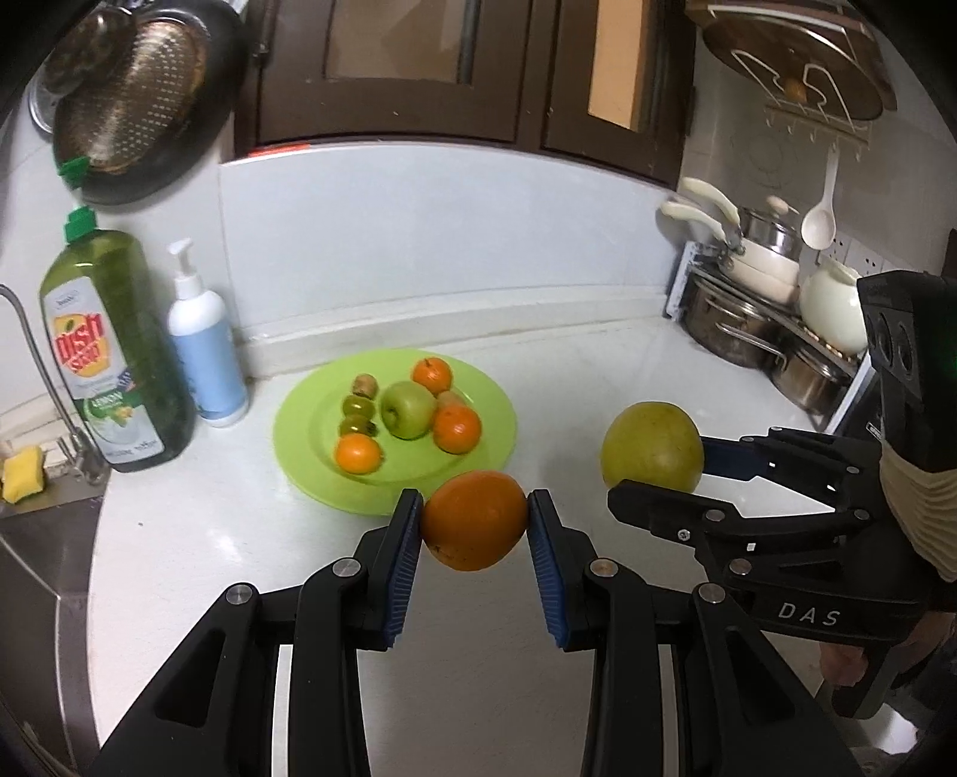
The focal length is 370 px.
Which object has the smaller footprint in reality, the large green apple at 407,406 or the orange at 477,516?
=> The orange.
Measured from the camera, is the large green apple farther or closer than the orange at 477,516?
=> Farther.
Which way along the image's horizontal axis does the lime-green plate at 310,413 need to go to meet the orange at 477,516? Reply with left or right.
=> Right.
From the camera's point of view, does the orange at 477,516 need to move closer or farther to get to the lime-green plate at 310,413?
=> Farther.
